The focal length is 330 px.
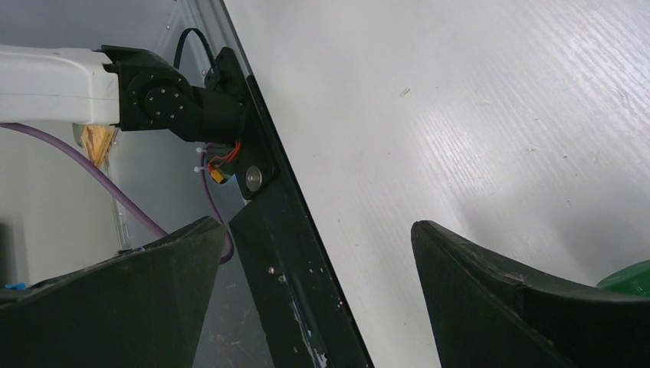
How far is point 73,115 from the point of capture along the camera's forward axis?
282 millimetres

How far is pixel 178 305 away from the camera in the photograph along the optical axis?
0.337 feet

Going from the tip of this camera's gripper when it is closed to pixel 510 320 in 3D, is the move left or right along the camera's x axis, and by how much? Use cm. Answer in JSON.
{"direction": "right", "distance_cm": 4.4}

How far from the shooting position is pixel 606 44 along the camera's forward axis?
18.2 cm

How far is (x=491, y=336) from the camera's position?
8.1 cm

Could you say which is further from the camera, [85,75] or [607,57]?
[85,75]

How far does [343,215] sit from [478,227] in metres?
0.120

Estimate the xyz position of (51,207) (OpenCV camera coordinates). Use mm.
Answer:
(-1577, 144, 1904)

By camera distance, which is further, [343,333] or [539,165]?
[343,333]

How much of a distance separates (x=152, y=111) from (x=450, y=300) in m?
0.311

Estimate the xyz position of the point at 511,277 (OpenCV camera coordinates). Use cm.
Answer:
(4.6, 2.3, 8.0)

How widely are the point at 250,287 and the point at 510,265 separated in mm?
362

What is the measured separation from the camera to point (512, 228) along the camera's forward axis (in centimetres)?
21.4

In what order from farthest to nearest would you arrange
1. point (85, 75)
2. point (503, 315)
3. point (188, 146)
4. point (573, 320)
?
point (188, 146) > point (85, 75) > point (503, 315) > point (573, 320)

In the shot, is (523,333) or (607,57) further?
(607,57)

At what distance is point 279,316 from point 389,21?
0.316 m

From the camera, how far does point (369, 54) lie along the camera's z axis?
0.948 feet

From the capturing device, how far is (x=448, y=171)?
9.55 inches

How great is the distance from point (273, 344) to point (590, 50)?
38.4cm

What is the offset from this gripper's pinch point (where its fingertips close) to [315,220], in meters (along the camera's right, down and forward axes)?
(-0.004, 0.020, 0.184)

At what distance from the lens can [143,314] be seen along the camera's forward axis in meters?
0.083

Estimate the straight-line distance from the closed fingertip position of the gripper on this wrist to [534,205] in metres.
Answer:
0.146

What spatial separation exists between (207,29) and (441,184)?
0.414 m

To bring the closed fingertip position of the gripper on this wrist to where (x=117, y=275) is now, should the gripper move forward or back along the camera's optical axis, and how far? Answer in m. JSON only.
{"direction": "back", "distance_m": 0.072}

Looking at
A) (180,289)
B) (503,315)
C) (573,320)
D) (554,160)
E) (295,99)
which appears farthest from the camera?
(295,99)

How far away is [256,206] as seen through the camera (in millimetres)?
397

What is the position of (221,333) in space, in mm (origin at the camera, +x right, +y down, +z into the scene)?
(-138, 207, 452)
